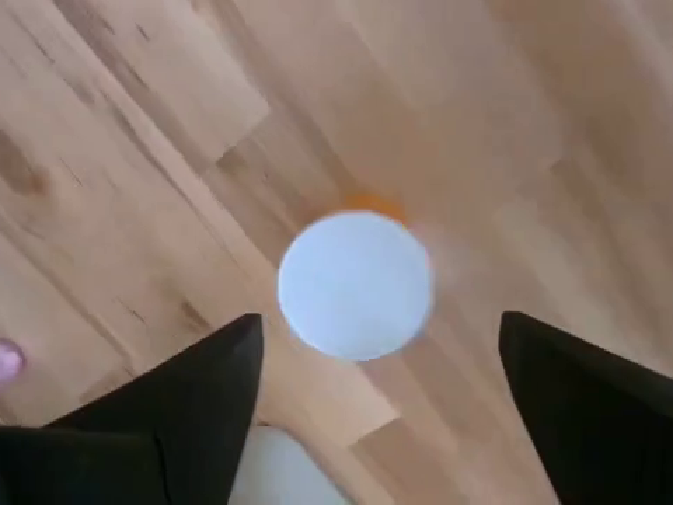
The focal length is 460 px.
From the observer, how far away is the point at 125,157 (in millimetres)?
199

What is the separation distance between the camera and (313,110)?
185 mm

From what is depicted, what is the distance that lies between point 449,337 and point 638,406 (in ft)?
0.463

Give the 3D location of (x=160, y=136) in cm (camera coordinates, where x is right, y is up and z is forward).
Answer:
(-7.5, 5.0, 19.5)

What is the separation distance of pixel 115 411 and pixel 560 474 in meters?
0.076

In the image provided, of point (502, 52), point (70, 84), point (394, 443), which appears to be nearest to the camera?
point (502, 52)

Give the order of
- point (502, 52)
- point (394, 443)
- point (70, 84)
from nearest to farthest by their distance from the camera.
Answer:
point (502, 52), point (70, 84), point (394, 443)

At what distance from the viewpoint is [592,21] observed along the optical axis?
0.164 m

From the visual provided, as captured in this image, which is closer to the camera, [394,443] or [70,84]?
[70,84]

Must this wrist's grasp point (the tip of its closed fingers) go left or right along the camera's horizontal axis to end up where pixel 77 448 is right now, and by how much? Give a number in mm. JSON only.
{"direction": "left", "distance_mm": 37}

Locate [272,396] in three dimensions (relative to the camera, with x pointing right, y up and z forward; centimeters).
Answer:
(-3.1, -7.0, 22.1)

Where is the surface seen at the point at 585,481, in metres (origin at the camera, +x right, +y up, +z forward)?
(0.042, -0.038, 0.074)

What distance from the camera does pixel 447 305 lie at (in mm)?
198

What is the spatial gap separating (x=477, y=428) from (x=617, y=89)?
0.513 feet

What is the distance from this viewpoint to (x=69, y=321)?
224mm

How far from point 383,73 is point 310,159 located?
4.5 centimetres

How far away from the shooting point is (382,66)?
0.581 ft

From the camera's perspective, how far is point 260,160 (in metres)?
0.192

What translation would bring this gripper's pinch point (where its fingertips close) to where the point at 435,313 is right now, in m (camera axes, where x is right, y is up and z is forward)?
(0.031, -0.009, 0.091)

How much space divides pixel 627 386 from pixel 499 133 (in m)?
0.132

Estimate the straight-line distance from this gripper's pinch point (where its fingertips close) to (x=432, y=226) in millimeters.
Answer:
91

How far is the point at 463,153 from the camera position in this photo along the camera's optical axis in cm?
18.2

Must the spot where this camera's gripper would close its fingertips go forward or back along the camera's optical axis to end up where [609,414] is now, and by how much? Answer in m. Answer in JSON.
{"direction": "back", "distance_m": 0.041}

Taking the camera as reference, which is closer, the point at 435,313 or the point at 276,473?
the point at 435,313

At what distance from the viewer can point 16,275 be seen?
0.725ft

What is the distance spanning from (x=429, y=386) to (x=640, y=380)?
0.482ft
